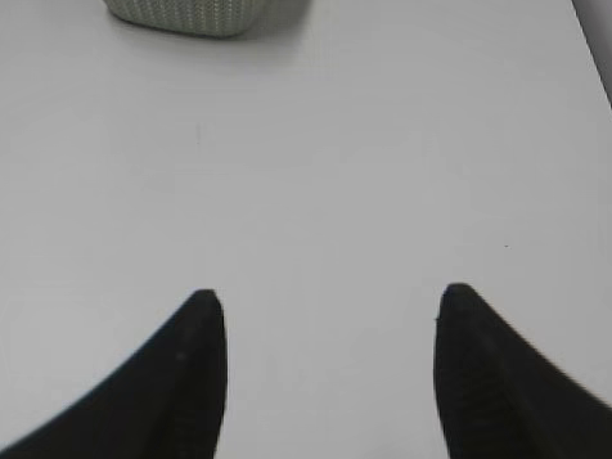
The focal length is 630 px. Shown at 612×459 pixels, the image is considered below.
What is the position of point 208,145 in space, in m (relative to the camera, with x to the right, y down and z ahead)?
(-0.066, -0.057, 0.435)

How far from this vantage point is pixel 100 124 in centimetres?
43.8

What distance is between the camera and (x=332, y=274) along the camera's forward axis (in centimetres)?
38.5

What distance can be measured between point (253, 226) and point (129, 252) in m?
0.075

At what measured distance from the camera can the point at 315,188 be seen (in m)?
0.421

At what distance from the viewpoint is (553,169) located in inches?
17.66

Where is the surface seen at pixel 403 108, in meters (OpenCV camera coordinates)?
(0.073, -0.092, 0.471)

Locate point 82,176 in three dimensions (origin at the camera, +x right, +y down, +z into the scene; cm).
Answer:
(-14.2, -3.4, 41.2)

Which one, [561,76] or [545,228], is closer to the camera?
[545,228]

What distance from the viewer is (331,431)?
1.091ft

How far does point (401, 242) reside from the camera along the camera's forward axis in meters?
0.402

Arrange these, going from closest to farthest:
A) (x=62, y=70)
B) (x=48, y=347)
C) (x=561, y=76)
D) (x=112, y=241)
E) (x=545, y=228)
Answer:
1. (x=48, y=347)
2. (x=112, y=241)
3. (x=545, y=228)
4. (x=62, y=70)
5. (x=561, y=76)

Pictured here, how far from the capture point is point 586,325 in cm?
37.8

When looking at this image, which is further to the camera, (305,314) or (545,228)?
(545,228)

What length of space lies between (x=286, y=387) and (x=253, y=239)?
96mm

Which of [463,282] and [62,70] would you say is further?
[62,70]

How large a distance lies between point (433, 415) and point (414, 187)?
156 millimetres

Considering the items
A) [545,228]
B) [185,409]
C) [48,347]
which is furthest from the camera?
[545,228]

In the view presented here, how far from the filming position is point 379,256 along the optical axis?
1.295 ft

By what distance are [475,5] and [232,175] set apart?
0.290m

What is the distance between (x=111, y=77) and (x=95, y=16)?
0.233 ft

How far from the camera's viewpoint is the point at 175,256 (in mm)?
384

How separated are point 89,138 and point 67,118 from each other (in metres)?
0.024
